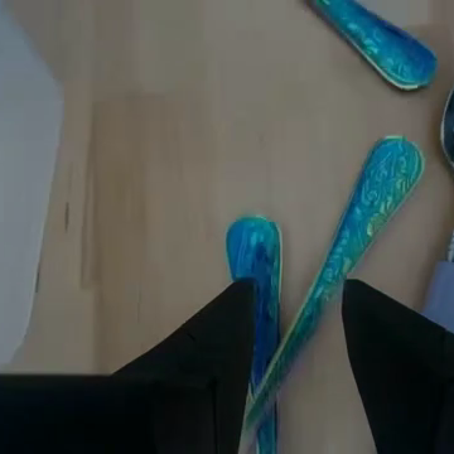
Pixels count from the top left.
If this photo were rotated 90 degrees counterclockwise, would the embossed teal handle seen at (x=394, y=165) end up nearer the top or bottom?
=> top
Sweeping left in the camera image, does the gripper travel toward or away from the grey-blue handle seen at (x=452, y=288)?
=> away from
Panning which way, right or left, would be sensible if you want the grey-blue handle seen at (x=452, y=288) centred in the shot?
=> right
